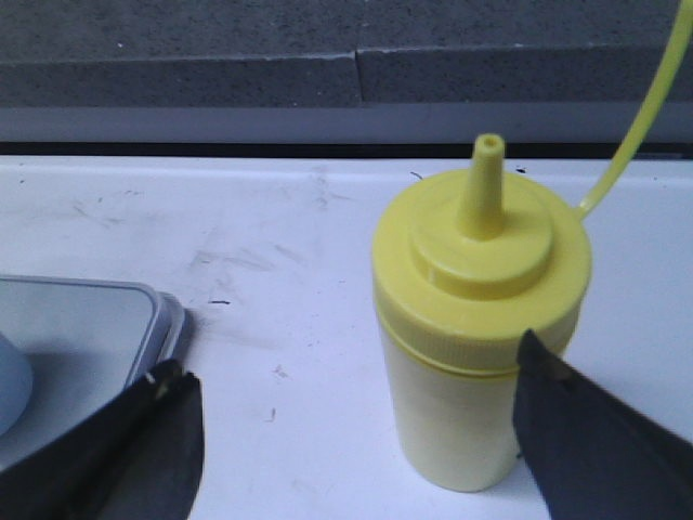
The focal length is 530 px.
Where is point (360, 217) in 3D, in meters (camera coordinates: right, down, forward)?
(0.012, -0.021, 0.375)

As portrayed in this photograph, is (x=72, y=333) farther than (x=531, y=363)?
Yes

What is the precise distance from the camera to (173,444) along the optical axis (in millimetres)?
100

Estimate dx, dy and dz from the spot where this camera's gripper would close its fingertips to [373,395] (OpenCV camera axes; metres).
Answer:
(0.014, 0.051, 0.182)

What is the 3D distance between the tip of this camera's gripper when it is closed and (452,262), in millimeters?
42

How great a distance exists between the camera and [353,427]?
0.290 m

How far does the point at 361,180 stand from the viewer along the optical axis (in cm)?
39.6

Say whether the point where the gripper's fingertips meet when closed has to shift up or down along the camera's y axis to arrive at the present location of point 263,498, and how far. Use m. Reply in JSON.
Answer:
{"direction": "down", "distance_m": 0.097}

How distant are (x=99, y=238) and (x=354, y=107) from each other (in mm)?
209

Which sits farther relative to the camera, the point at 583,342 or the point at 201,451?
the point at 583,342

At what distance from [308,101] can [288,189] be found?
0.226ft

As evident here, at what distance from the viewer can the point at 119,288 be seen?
318mm

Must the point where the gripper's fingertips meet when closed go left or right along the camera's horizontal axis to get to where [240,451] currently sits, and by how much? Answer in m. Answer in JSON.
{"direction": "left", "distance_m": 0.058}

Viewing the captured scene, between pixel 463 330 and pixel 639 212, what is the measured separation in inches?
10.60

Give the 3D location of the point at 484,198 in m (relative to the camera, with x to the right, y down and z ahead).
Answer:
(0.034, -0.012, 0.129)

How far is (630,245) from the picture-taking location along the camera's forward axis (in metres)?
0.334

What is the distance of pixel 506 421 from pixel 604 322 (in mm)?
157

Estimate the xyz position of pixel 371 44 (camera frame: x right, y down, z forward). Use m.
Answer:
(0.018, -0.125, 0.331)

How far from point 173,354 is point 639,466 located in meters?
0.287

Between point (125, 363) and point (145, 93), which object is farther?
point (145, 93)

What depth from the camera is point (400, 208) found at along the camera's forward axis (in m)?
0.158

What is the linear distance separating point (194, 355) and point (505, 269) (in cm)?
24.3

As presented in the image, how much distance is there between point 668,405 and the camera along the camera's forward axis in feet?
0.906

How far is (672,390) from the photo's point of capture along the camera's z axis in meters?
0.280

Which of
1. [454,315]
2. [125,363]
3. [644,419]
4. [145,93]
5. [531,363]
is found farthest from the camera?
[145,93]

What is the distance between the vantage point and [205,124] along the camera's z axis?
1.350 ft

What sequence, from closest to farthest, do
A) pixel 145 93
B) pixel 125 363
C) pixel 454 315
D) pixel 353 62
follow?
pixel 454 315, pixel 125 363, pixel 353 62, pixel 145 93
